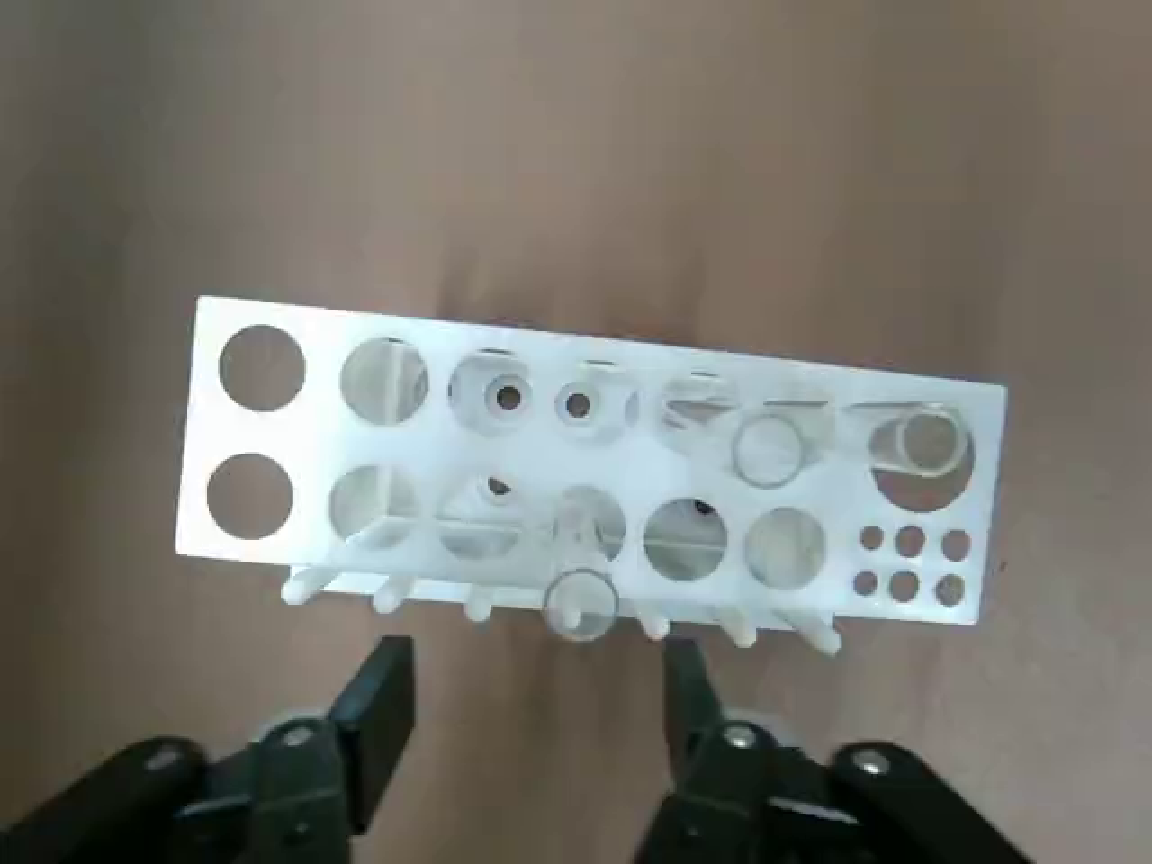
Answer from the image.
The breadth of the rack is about 82 millimeters.
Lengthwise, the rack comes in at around 223 millimeters.
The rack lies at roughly 189 millimeters from the camera.
